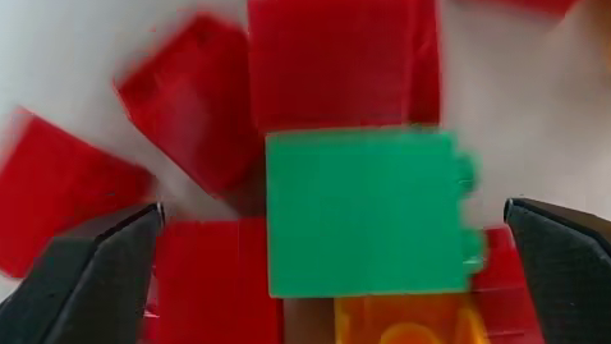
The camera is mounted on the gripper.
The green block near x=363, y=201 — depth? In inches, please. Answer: About 3.9 in from the camera.
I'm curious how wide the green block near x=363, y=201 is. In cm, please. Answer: Probably around 3.7 cm.
